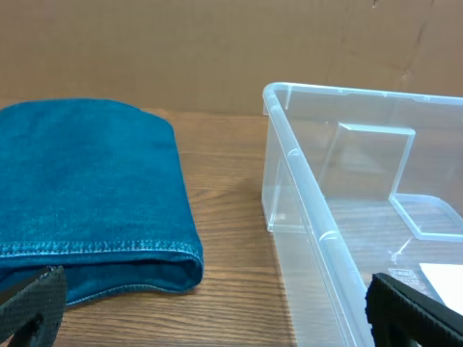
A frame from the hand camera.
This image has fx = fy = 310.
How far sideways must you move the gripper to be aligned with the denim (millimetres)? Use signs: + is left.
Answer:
+131
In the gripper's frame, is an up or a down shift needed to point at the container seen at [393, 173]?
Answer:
down
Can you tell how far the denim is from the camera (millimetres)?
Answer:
272
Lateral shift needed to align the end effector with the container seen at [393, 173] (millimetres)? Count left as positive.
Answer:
-219
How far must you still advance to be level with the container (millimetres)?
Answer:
277
